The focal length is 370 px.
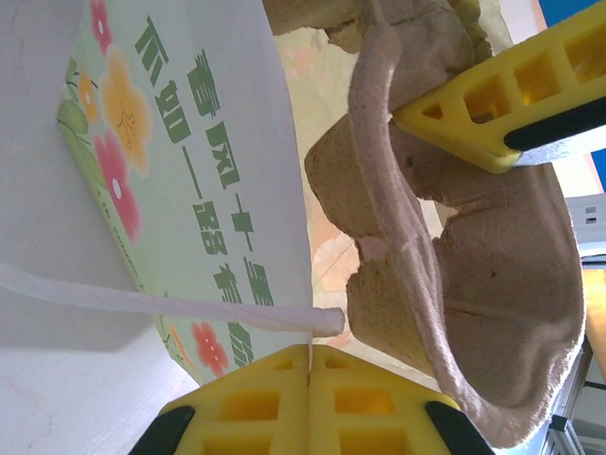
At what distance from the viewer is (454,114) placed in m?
0.100

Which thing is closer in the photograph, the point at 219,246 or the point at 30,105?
the point at 219,246

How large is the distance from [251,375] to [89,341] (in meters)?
0.263

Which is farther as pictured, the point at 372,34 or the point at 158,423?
the point at 372,34

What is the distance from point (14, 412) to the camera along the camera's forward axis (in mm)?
251

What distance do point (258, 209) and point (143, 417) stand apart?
275mm

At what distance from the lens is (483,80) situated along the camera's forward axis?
0.094 meters

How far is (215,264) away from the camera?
14.2 centimetres

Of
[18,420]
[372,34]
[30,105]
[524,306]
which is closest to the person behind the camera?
[372,34]

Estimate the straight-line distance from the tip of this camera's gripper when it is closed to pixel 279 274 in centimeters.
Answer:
2.7

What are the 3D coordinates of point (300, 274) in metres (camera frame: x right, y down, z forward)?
(-0.001, 0.013, 0.100)

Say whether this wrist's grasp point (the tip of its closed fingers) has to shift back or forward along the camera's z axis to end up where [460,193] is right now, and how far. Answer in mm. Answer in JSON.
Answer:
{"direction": "forward", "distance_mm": 33}

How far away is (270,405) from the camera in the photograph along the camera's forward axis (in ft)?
0.231

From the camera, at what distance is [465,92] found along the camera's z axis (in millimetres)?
98

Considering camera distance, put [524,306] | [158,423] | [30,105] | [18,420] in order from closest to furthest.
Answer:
1. [158,423]
2. [524,306]
3. [18,420]
4. [30,105]

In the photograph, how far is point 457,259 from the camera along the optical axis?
0.128 m

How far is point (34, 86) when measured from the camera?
0.907ft

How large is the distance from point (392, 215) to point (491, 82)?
52 millimetres

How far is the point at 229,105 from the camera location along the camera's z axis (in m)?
0.100

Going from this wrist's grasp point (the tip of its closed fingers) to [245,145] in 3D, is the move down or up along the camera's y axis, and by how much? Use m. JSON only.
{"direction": "up", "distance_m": 0.057}

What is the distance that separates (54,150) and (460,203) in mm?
291

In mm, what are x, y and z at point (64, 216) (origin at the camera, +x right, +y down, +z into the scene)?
(-181, -8, 279)

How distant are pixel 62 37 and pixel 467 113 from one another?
1.067 ft

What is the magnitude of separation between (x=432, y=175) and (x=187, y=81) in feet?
0.280

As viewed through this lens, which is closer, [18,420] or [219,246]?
[219,246]

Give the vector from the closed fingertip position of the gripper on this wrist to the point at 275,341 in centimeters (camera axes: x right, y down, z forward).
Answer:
(-1.0, 0.1, 2.2)

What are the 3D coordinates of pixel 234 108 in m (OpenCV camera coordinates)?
(-0.018, -0.031, 0.099)
